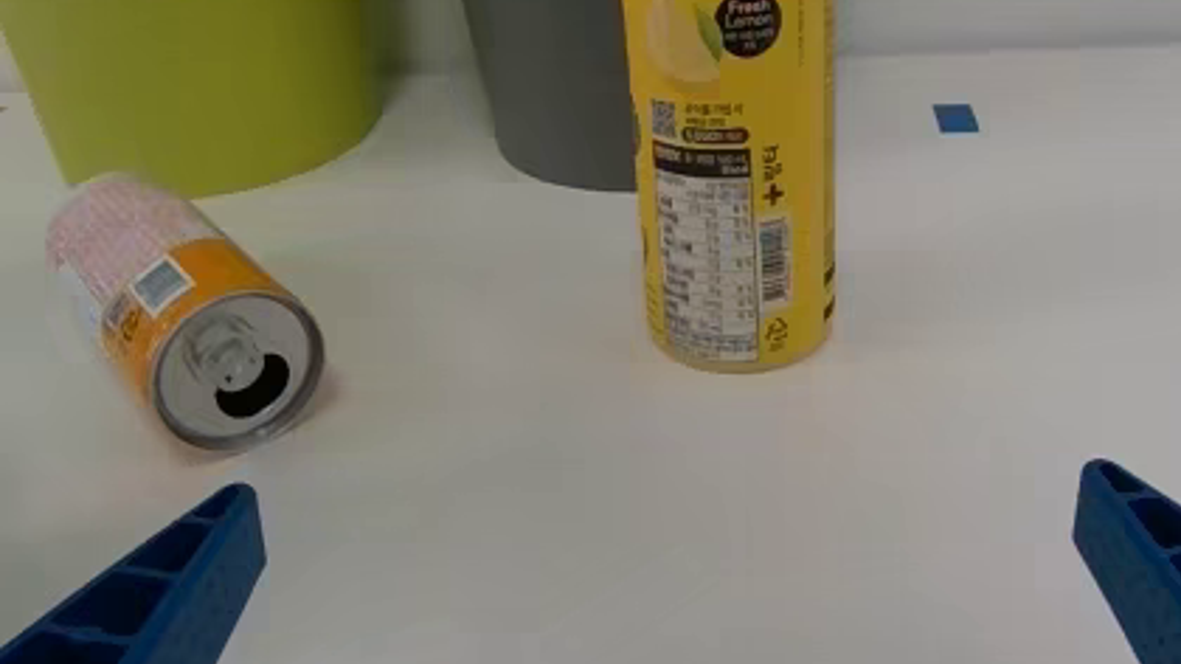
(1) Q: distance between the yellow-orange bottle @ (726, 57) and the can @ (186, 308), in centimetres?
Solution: Roughly 17.2 centimetres in a straight line.
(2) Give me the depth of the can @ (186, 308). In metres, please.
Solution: It's 0.319 metres away.
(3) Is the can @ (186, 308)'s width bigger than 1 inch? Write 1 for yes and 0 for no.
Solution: 1
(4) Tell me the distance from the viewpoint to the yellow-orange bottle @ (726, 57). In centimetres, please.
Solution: About 30.7 centimetres.
